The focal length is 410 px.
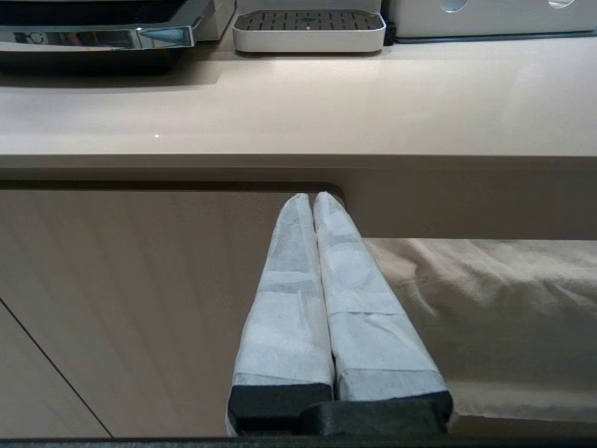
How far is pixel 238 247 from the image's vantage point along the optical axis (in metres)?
0.407

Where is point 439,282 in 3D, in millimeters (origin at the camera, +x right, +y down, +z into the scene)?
(230, 95, 667)

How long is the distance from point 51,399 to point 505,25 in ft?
2.997

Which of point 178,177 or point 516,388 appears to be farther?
point 516,388

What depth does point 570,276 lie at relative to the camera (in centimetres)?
67.0

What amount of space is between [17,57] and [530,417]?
0.914 m

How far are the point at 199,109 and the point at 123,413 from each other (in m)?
0.585

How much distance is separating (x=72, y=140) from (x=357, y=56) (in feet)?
1.131

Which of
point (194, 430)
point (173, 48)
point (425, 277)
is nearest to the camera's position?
point (173, 48)

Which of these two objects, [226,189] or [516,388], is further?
[516,388]

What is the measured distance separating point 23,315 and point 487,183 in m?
0.564

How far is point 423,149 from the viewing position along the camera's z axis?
349 millimetres

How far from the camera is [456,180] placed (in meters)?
0.363

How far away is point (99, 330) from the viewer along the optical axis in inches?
20.41

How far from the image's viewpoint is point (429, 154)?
0.343 metres

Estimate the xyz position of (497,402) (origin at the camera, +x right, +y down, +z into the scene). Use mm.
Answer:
(337, 304, 694)

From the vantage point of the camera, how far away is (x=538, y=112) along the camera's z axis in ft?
1.316

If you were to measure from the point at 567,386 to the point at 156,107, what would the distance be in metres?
0.784

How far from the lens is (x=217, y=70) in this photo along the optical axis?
475 millimetres

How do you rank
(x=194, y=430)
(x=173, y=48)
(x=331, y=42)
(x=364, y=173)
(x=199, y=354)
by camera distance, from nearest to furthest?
(x=364, y=173) < (x=173, y=48) < (x=331, y=42) < (x=199, y=354) < (x=194, y=430)

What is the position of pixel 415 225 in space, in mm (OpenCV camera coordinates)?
(115, 1, 404)

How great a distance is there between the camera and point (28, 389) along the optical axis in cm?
65.0

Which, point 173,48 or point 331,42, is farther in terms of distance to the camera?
point 331,42
